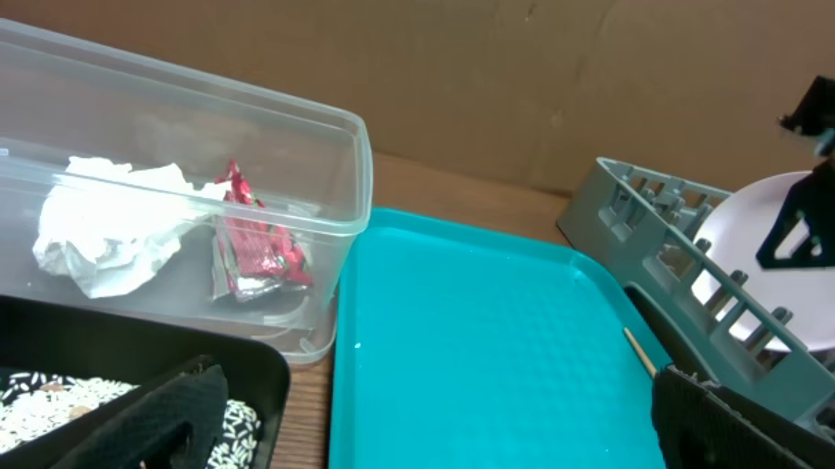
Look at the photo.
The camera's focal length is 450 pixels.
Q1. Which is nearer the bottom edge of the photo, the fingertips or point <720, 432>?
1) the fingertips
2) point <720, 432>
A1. 2

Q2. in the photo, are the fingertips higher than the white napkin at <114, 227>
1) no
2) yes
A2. 1

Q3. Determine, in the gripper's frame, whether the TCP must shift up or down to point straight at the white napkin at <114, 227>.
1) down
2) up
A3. 1

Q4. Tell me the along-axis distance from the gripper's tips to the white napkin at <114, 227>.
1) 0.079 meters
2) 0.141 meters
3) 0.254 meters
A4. 2

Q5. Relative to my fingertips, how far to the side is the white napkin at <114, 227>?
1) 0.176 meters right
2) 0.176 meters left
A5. 2

